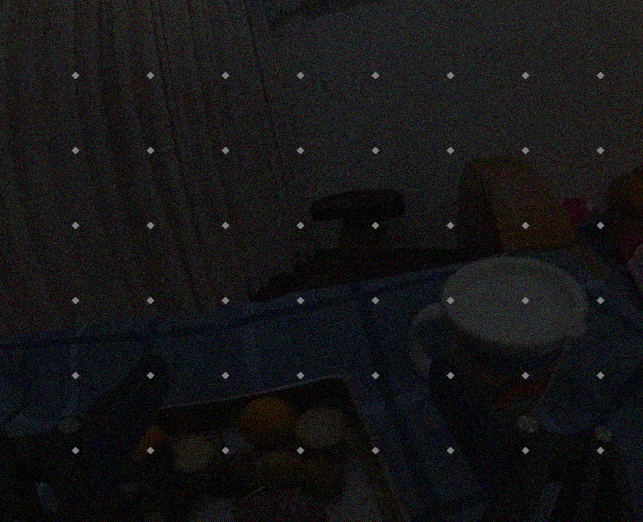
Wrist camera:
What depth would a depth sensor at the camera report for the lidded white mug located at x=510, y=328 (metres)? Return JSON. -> {"estimate_m": 0.15}
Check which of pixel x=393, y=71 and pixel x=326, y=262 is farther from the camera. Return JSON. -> {"estimate": "pixel x=326, y=262"}
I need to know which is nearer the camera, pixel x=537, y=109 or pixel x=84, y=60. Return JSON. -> {"estimate": "pixel x=84, y=60"}
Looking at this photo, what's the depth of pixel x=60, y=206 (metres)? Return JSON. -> {"estimate_m": 0.90}
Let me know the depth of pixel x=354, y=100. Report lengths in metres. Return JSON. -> {"estimate_m": 2.19}
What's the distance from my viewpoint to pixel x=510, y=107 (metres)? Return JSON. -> {"estimate_m": 1.75}
